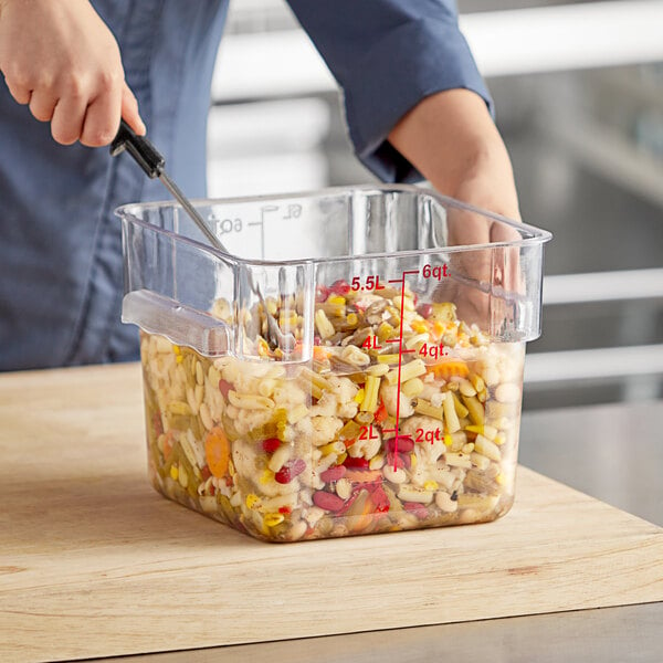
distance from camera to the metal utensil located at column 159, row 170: 123.3 centimetres
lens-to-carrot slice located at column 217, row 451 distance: 115.1 centimetres
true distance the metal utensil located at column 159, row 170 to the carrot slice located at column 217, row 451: 20.0 centimetres
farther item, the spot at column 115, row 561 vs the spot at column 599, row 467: the spot at column 599, row 467
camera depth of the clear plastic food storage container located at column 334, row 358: 111.8 centimetres
